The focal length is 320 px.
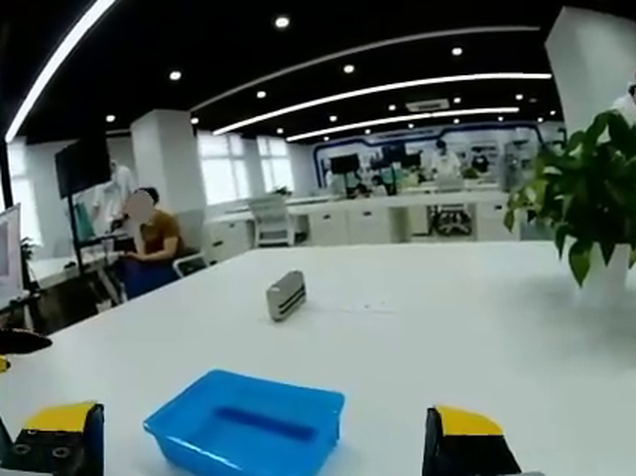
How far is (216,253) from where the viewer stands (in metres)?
3.424

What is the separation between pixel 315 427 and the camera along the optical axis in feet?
0.929

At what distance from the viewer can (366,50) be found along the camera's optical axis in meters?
3.492

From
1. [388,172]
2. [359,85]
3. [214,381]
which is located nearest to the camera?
[214,381]

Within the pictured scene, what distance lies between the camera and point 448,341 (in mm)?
441

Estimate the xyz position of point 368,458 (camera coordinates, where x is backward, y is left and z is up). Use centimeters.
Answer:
(-24.6, -5.7, -20.5)

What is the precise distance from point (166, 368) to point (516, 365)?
1.698 feet

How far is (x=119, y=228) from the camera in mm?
2154

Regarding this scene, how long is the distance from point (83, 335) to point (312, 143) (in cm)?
565.7

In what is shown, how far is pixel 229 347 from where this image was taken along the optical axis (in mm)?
498

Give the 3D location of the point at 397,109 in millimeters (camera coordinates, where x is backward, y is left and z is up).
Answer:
(-5425, -1525, 2353)

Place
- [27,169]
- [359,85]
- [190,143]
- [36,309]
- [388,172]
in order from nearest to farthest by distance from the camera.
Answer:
[36,309], [27,169], [190,143], [359,85], [388,172]

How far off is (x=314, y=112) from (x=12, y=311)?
5.580 m

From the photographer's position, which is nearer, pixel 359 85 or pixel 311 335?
pixel 311 335

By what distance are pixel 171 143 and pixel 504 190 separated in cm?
385.6

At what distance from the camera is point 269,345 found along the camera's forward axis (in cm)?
49.8

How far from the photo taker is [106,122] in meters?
3.527

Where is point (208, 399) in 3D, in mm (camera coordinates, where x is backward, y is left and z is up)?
(-315, 119, -186)

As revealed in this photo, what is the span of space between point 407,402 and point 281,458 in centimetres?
15.6

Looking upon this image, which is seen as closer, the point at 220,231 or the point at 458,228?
the point at 220,231

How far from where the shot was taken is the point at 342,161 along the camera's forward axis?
17.219 ft

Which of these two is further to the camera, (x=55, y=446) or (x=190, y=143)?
(x=190, y=143)

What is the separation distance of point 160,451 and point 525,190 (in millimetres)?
733
